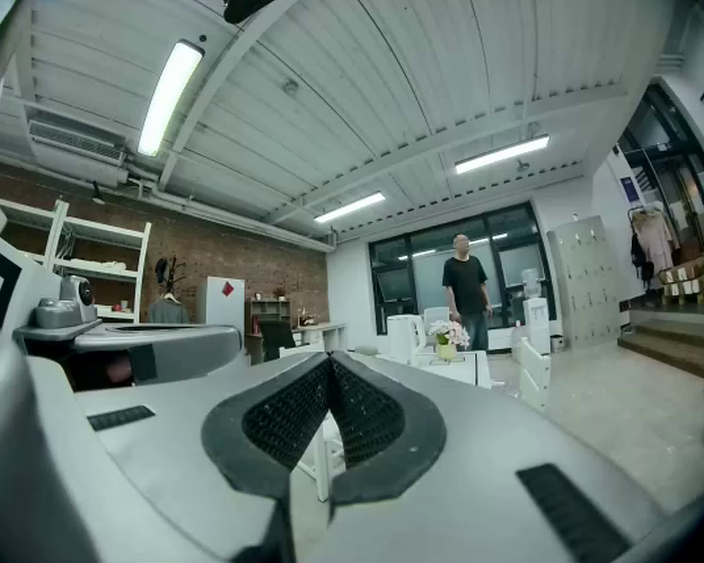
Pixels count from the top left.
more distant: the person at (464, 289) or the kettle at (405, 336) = The person.
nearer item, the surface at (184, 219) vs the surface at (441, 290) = The surface at (184, 219).
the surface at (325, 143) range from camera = 191 cm.
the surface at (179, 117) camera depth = 109 cm.
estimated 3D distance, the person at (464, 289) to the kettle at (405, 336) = 158 cm.
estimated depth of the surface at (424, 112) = 156 cm.
